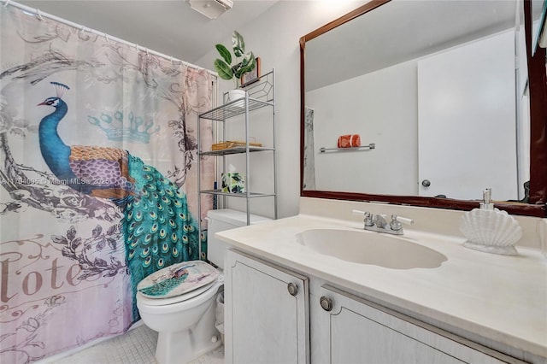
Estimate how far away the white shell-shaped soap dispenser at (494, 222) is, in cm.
67.4
